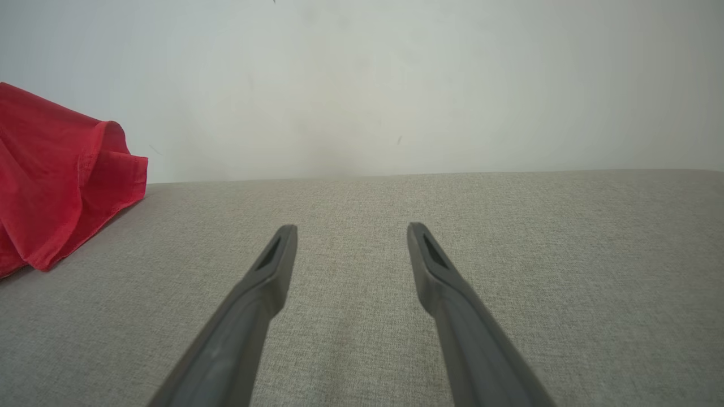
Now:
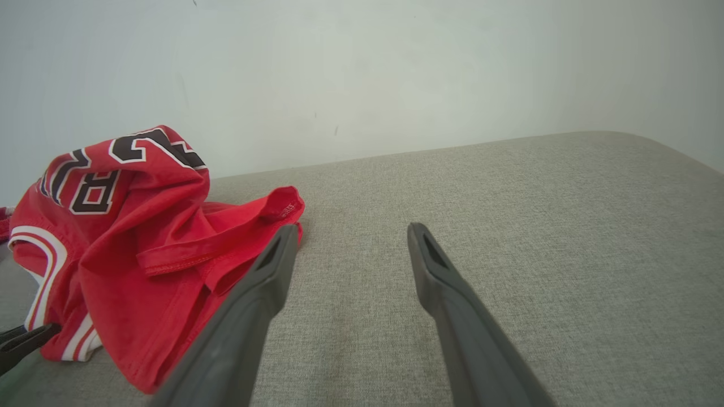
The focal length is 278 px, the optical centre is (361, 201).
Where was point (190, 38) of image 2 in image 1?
[264, 36]
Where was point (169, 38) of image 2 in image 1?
[244, 34]
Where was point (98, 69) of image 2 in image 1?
[173, 61]
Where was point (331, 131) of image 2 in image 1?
[394, 141]
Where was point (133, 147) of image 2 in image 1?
moved
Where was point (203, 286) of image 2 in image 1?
hidden
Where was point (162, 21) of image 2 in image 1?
[239, 17]
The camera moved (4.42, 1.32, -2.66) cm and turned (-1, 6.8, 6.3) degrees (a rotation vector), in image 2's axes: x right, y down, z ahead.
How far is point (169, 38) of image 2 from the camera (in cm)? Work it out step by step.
Same point in image 1: (244, 34)
Lens distortion: too large to triangulate
Depth ≈ 44.5 cm
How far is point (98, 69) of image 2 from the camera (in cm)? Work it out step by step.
Same point in image 1: (173, 61)
Lens distortion: too large to triangulate
Depth ≈ 47.4 cm
